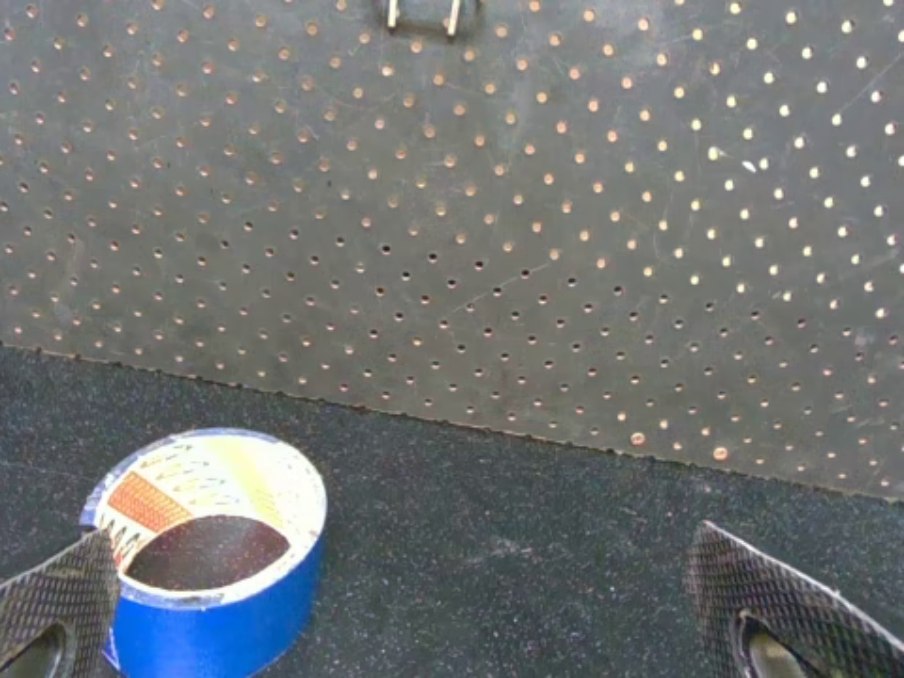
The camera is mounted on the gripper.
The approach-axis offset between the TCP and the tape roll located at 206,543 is 12.9 cm.
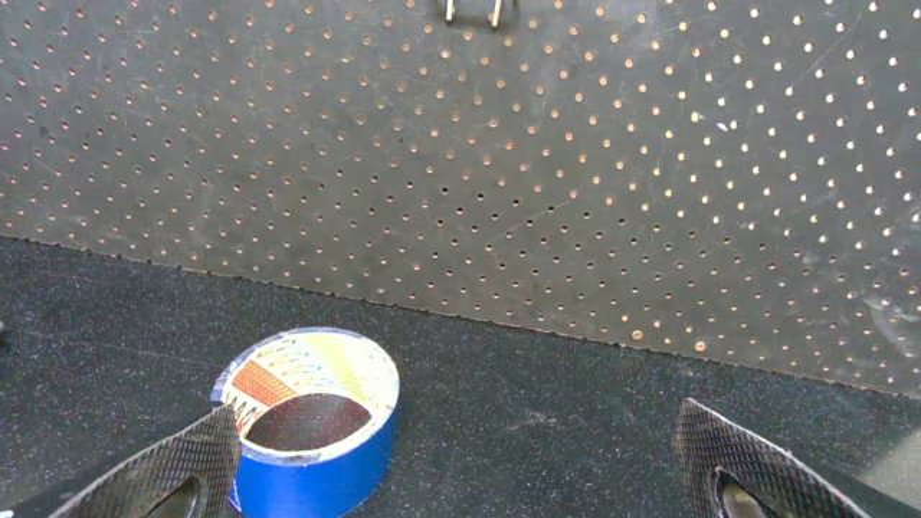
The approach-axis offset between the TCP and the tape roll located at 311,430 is 11.9 cm.
